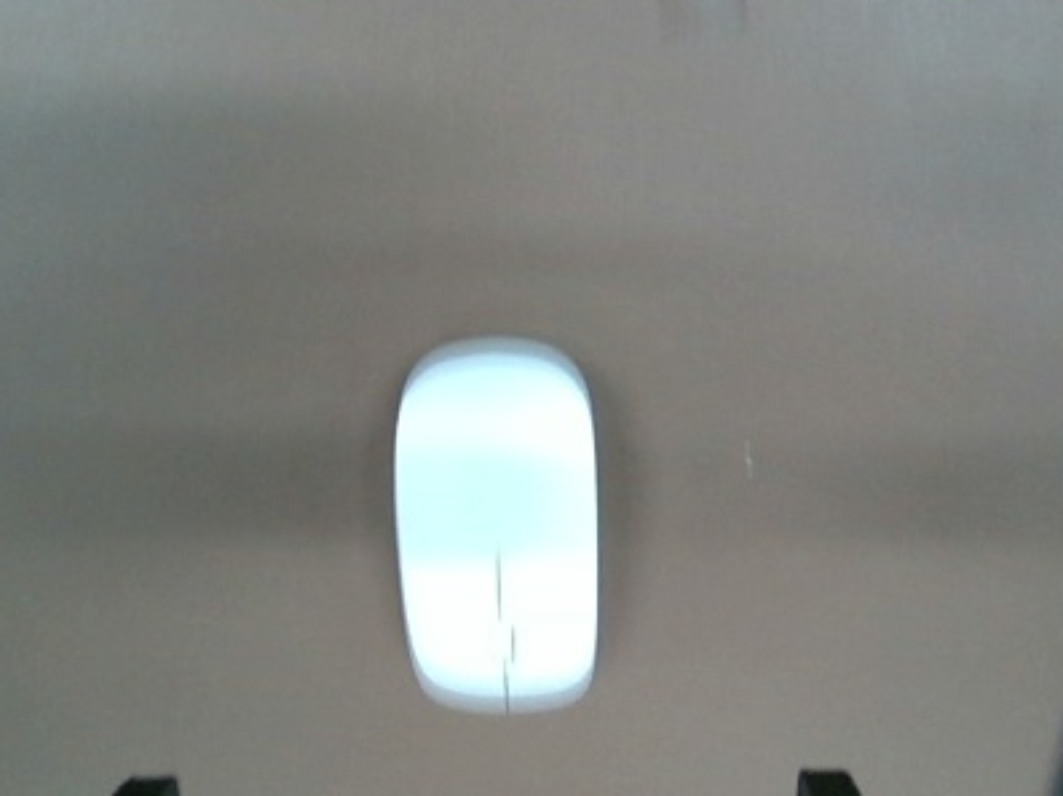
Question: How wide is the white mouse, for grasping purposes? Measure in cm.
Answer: 6.0 centimetres.

